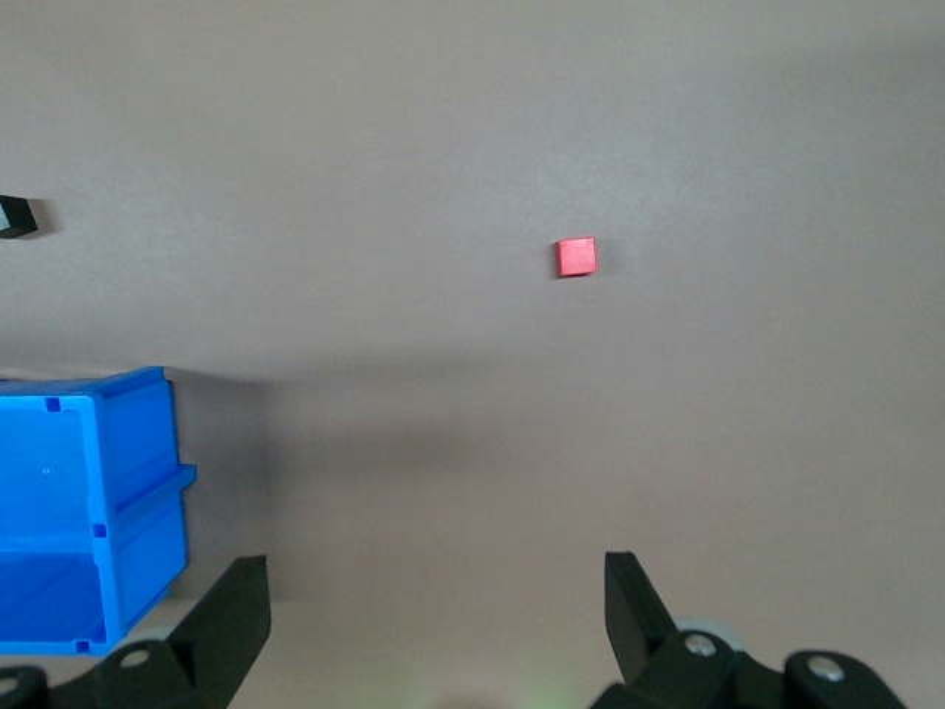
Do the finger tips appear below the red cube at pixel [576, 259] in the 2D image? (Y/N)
Y.
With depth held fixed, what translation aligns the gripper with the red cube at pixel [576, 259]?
4.5in right and 4.3in up to line up with the red cube at pixel [576, 259].
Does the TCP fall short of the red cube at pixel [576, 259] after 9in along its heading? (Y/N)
Y
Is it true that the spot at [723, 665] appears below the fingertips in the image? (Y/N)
Y.
